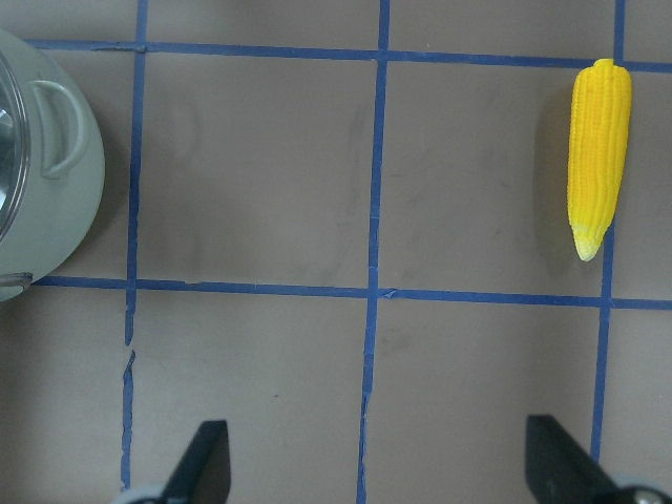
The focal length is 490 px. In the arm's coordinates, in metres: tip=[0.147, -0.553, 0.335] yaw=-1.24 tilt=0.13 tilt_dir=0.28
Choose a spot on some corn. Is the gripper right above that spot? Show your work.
Corn: pixel (603, 86)
Going straight down, the gripper lands at: (351, 320)
Gap right in the image ≈ 0.232 m
Gap up in the image ≈ 0.213 m
Image right, in the arm's axes = (cos(yaw), sin(yaw)) = (cos(-1.24), sin(-1.24)) = (0.325, -0.946)
Image up, in the arm's axes = (-sin(yaw), cos(yaw)) = (0.946, 0.325)
Move = gap right × image right + gap up × image up = 0.232 × (0.325, -0.946) + 0.213 × (0.946, 0.325) = (0.277, -0.150) m
New position = tip + move = (0.147, -0.553) + (0.277, -0.150) = (0.424, -0.703) m
Distance to move = √(0.277² + (-0.150)²) = 0.315 m
Lined up (within 0.02 m)? 0.315 ≥ 0.02, so no
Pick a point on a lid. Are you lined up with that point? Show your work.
Lid: pixel (13, 112)
Going straight down, the gripper lands at: (351, 320)
Gap right in the image ≈ -0.243 m
Gap up in the image ≈ 0.170 m
Image right, in the arm's axes = (cos(yaw), sin(yaw)) = (cos(-1.24), sin(-1.24)) = (0.325, -0.946)
Image up, in the arm's axes = (-sin(yaw), cos(yaw)) = (0.946, 0.325)
Move = gap right × image right + gap up × image up = -0.243 × (0.325, -0.946) + 0.170 × (0.946, 0.325) = (0.082, 0.285) m
New position = tip + move = (0.147, -0.553) + (0.082, 0.285) = (0.229, -0.268) m
Distance to move = √(0.082² + 0.285²) = 0.297 m
Lined up (within 0.02 m)? 0.297 ≥ 0.02, so no
